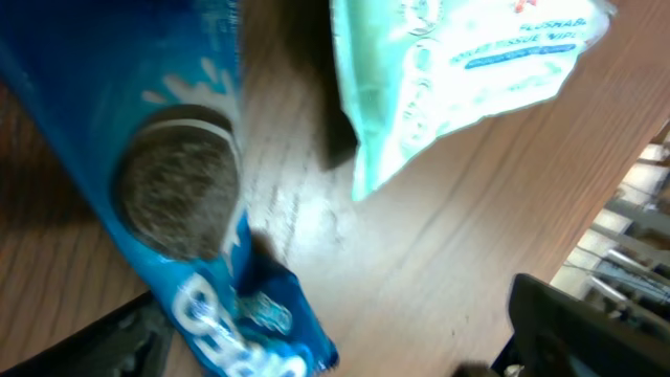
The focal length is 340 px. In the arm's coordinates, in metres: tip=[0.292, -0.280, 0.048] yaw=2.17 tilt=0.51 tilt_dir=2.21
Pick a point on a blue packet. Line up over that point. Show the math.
Blue packet: pixel (110, 61)
Spot straight below the gripper: (264, 222)
Error right in the picture ≈ -0.039 m
Error up in the picture ≈ 0.065 m
Picture right, in the arm's axes = (cos(yaw), sin(yaw)) = (cos(2.17), sin(2.17)) = (-0.564, 0.826)
Picture up, in the arm's axes = (-sin(yaw), cos(yaw)) = (-0.826, -0.564)
Move = error right * picture right + error up * picture up = -0.039 * (-0.564, 0.826) + 0.065 * (-0.826, -0.564) = (-0.032, -0.069) m
New position = tip + move = (0.292, -0.280) + (-0.032, -0.069) = (0.260, -0.349) m
Distance to move = sqrt((-0.032)^2 + (-0.069)^2) = 0.076 m
Lined up already (within 0.02 m)? 0.076 >= 0.02, so no
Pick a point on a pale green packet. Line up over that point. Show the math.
Pale green packet: pixel (447, 62)
Spot straight below the gripper: (264, 222)
Error right in the picture ≈ 0.059 m
Error up in the picture ≈ 0.062 m
Picture right, in the arm's axes = (cos(yaw), sin(yaw)) = (cos(2.17), sin(2.17)) = (-0.564, 0.826)
Picture up, in the arm's axes = (-sin(yaw), cos(yaw)) = (-0.826, -0.564)
Move = error right * picture right + error up * picture up = 0.059 * (-0.564, 0.826) + 0.062 * (-0.826, -0.564) = (-0.084, 0.014) m
New position = tip + move = (0.292, -0.280) + (-0.084, 0.014) = (0.208, -0.266) m
Distance to move = sqrt((-0.084)^2 + 0.014^2) = 0.085 m
Lined up already (within 0.02 m)? 0.085 >= 0.02, so no
